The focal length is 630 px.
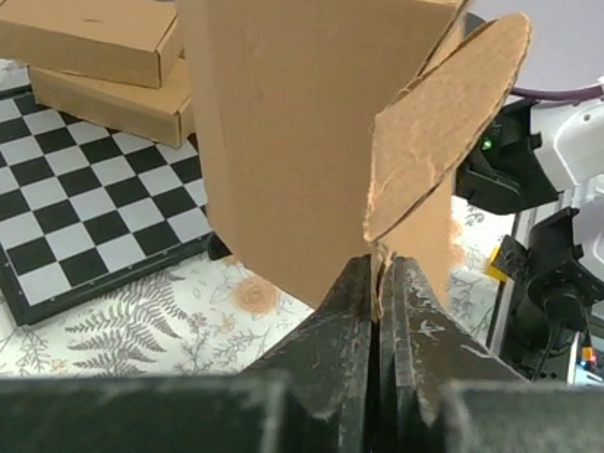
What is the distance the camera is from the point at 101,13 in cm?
72.0

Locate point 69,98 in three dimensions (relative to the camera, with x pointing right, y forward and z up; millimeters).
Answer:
(-258, 745, 145)

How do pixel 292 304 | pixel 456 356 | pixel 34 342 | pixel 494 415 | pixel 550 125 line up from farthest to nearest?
pixel 292 304 → pixel 34 342 → pixel 550 125 → pixel 456 356 → pixel 494 415

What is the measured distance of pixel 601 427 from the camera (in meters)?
0.03

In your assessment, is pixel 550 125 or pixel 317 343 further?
pixel 550 125

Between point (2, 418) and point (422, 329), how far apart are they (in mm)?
68

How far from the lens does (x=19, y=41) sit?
0.71 m

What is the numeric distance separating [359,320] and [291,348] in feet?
0.04

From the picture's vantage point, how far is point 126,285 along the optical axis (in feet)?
2.12

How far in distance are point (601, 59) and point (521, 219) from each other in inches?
8.82

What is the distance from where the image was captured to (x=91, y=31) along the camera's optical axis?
700 millimetres

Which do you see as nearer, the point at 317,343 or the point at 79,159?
the point at 317,343

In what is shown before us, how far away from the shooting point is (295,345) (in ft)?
0.30

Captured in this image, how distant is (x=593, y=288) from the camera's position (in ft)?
1.73

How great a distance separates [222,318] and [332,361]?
1.833ft

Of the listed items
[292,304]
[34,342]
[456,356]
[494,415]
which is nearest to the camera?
[494,415]

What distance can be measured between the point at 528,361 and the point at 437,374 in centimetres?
58.1

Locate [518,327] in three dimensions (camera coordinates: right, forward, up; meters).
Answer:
(0.222, 0.629, -0.104)

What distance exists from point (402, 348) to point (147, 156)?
67.7cm

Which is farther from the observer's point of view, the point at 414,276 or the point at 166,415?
the point at 414,276

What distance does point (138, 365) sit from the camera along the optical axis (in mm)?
596

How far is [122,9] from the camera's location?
2.393 ft

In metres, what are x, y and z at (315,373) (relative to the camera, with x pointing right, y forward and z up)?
(0.002, 0.080, -0.018)
